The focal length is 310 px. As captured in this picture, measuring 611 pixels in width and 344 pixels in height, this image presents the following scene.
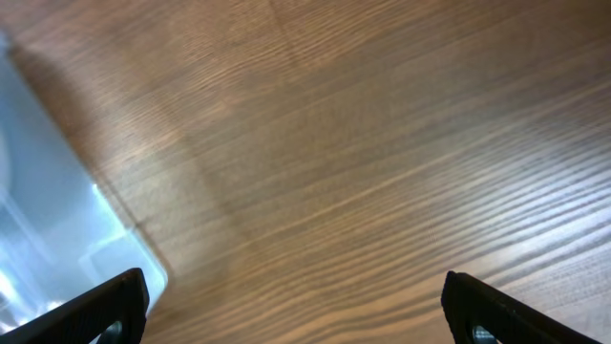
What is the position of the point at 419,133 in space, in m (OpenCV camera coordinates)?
(0.105, -0.034, 0.278)

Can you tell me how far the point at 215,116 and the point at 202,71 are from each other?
41 mm

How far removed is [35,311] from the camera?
333mm

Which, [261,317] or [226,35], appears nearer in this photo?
[226,35]

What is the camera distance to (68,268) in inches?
12.68

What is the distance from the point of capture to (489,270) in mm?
295

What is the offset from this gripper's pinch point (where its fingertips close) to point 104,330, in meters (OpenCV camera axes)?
(-0.048, 0.004, -0.020)

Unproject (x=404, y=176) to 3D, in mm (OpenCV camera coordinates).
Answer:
(94, 5, 285)

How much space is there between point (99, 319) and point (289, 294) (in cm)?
25.9

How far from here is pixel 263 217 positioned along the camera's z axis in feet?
0.984

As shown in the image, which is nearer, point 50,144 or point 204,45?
point 204,45

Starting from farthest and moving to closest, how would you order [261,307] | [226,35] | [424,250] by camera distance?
[261,307] → [424,250] → [226,35]

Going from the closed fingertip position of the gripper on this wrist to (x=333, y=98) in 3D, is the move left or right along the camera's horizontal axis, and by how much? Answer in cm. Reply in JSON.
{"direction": "right", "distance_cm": 2.8}

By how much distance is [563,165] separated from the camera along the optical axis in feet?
0.902

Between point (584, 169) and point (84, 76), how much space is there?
18.34 inches

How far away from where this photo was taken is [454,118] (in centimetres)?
27.4

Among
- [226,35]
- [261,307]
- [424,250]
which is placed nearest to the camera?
[226,35]

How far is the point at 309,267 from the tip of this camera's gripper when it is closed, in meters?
0.219

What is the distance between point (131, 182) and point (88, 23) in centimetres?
15.0

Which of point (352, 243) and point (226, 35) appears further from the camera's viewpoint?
point (352, 243)

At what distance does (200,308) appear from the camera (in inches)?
12.63

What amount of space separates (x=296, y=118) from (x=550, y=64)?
223 millimetres

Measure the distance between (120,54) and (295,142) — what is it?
0.592 ft

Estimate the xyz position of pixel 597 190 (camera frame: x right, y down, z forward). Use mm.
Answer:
(265, 18, 277)

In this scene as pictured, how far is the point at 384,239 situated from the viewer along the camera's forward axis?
0.296 meters

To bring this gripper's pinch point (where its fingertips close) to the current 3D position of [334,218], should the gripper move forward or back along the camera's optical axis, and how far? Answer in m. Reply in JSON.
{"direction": "forward", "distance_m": 0.201}

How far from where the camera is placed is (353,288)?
1.006 ft
